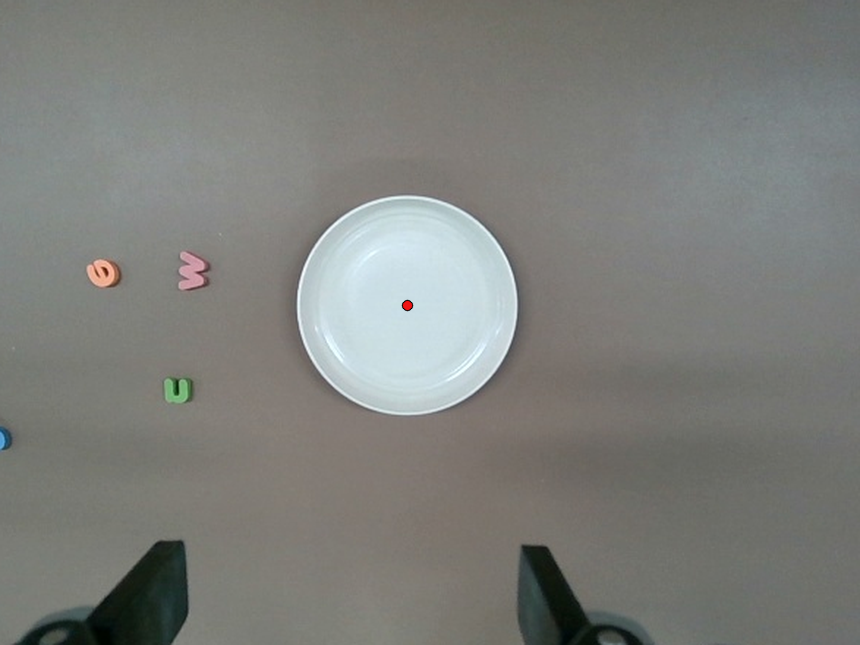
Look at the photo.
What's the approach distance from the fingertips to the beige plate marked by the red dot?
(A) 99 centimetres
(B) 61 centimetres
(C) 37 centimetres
C
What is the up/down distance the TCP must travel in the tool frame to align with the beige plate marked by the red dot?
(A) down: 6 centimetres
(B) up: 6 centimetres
B
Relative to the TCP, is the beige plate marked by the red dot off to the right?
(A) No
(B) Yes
B
